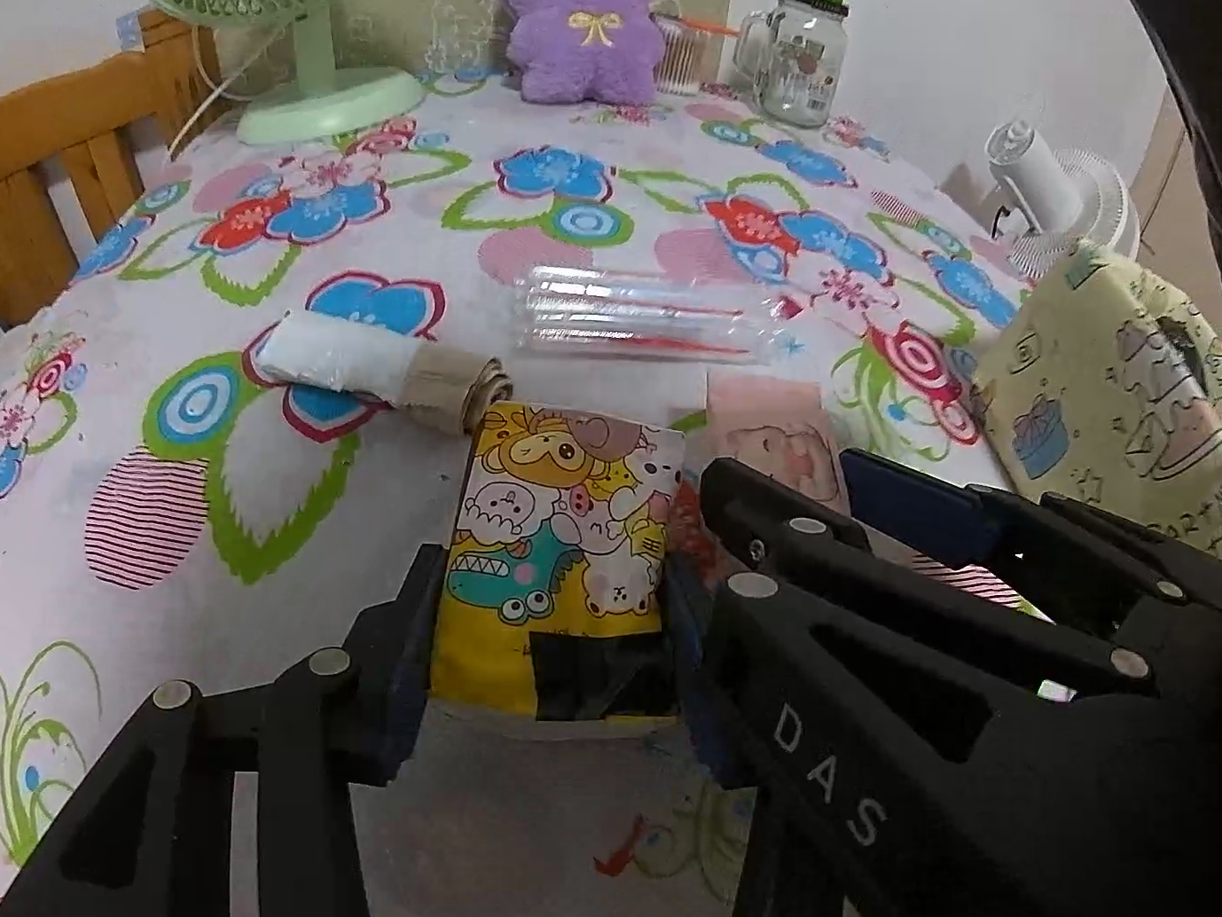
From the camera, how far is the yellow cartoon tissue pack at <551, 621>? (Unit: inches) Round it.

4 inches

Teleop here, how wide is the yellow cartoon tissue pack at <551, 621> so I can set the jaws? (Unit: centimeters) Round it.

4 centimeters

